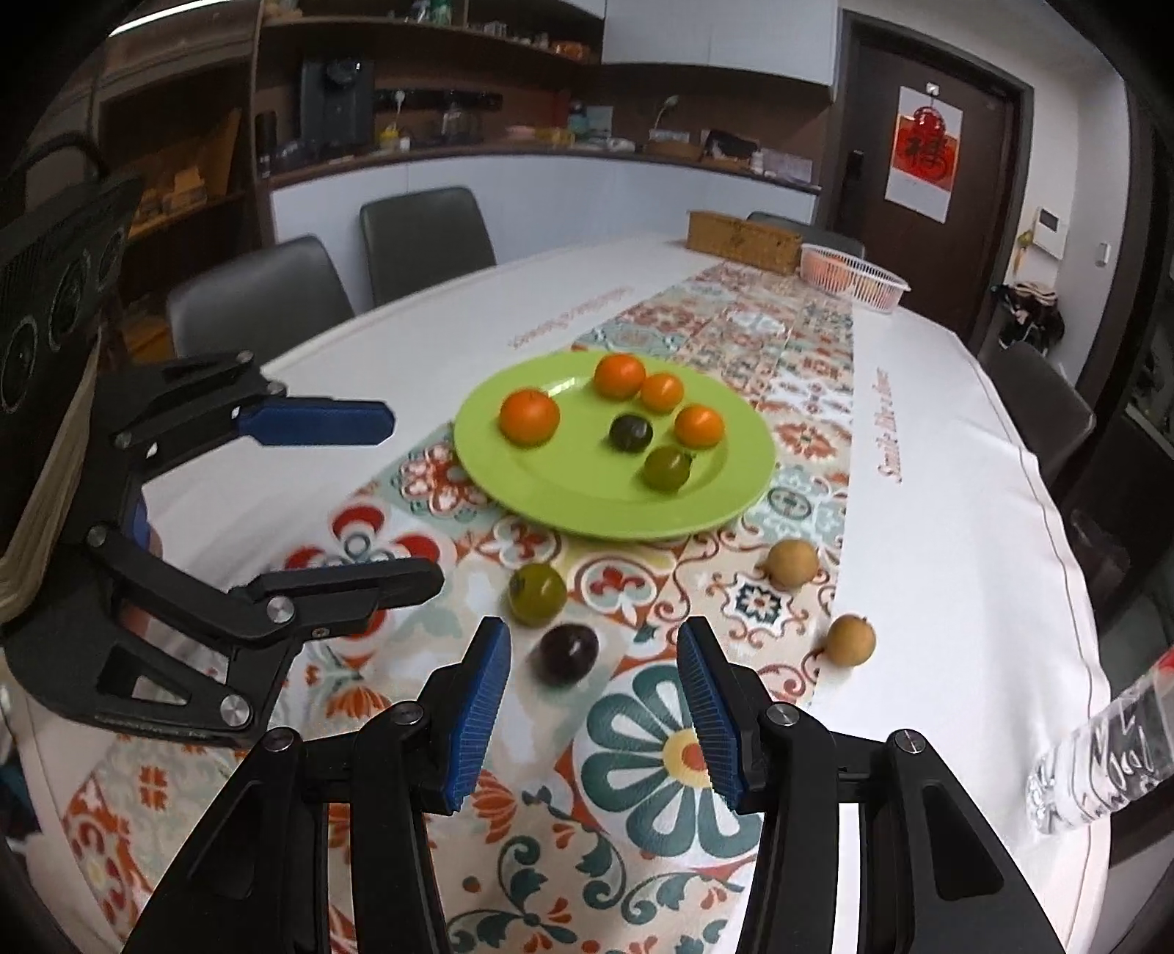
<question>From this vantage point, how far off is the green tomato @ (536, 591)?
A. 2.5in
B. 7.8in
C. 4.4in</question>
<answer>B.</answer>
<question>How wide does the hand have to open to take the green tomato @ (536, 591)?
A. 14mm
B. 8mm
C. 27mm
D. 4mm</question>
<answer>C.</answer>
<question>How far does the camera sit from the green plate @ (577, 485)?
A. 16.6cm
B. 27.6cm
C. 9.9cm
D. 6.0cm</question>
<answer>B.</answer>
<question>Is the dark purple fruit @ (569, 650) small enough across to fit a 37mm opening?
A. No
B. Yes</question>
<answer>B.</answer>
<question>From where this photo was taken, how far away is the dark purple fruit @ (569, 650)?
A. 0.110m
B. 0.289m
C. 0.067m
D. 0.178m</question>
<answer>D.</answer>
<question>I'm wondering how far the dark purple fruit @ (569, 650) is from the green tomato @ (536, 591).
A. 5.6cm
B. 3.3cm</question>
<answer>B.</answer>
